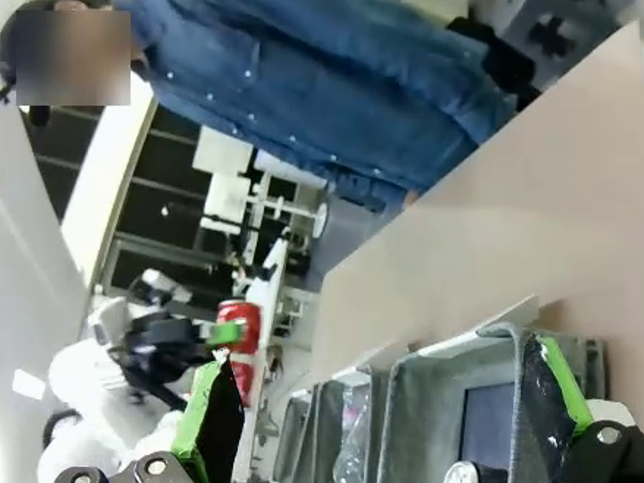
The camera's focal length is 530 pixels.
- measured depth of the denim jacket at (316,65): 87.2 cm
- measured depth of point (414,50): 84.3 cm
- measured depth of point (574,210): 55.1 cm
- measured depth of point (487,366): 55.7 cm
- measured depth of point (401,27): 84.1 cm
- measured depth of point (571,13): 154.5 cm
